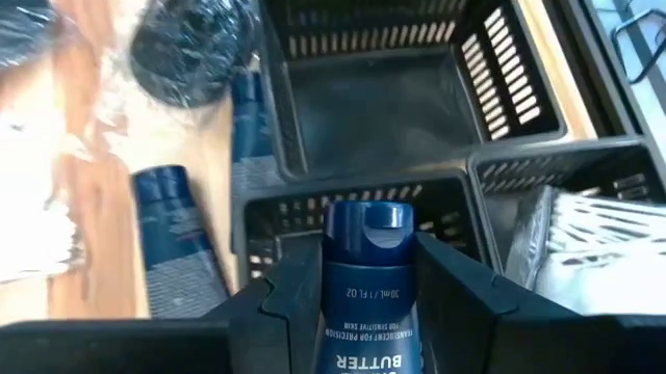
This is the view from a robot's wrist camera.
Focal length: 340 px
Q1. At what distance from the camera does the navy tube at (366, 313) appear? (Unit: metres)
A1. 0.087 metres

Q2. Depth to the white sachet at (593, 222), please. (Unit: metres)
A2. 0.188 metres

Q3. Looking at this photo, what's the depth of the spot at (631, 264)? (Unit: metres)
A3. 0.167 metres

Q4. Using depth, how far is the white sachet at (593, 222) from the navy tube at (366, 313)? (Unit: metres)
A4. 0.169 metres

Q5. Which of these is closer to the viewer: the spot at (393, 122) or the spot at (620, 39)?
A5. the spot at (393, 122)

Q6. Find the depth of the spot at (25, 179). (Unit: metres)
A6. 0.186 metres

